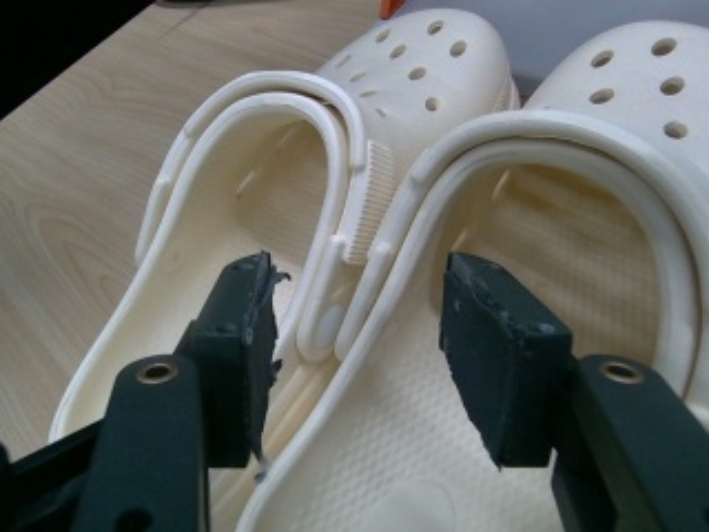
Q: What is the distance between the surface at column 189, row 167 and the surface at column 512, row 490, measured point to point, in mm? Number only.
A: 160
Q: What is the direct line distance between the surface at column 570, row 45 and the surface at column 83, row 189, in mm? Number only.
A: 318
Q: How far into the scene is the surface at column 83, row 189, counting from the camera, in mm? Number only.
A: 321
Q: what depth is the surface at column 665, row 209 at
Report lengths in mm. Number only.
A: 100
